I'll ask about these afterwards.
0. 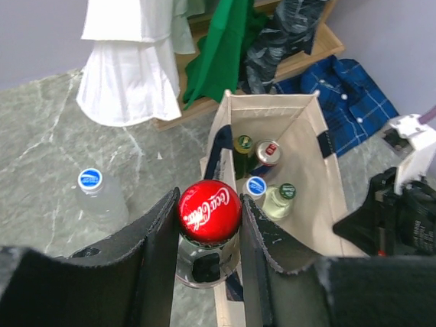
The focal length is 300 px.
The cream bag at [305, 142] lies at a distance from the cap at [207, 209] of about 40.5 centimeters.
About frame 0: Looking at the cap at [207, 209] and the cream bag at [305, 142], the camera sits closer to the cap.
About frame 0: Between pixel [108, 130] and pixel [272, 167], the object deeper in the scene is pixel [108, 130].
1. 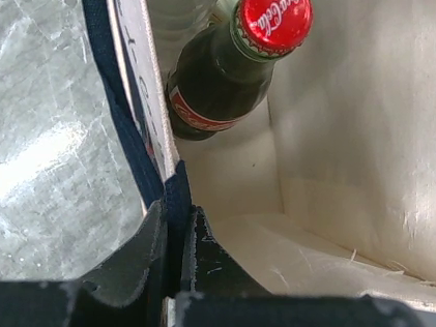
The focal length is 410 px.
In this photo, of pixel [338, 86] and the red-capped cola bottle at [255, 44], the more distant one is pixel [338, 86].
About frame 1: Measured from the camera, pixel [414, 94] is 20.4 centimeters away.
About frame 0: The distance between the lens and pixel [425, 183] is 30.9 centimeters.
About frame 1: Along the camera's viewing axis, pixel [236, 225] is 34.8 centimeters out.
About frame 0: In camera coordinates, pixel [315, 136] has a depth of 46.6 centimeters.
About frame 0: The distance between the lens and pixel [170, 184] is 62.7 centimeters.
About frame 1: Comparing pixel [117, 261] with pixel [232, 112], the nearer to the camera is pixel [117, 261].
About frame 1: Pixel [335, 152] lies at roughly 28.4 centimeters from the camera.
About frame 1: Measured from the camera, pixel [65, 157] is 36.2 centimeters away.
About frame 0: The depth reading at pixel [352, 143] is 73.4 centimeters.
